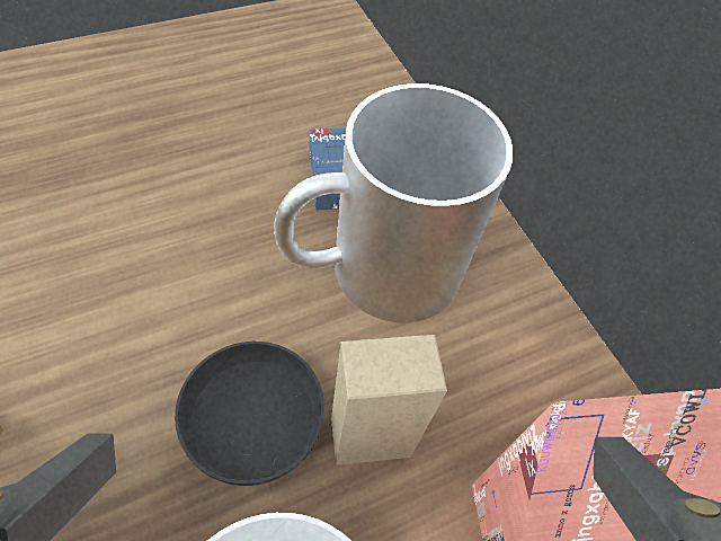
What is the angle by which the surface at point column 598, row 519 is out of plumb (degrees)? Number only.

28

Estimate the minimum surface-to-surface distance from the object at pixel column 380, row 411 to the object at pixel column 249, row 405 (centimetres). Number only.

0.4

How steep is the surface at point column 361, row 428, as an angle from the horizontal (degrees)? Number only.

90

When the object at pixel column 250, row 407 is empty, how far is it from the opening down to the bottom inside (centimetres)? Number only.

1.4

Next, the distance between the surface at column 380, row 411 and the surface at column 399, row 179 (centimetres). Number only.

16.5

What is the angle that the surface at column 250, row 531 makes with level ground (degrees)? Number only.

65

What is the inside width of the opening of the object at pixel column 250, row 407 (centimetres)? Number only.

7.1

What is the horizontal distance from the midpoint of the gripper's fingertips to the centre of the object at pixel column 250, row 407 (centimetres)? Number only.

7.9

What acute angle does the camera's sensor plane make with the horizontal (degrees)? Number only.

33

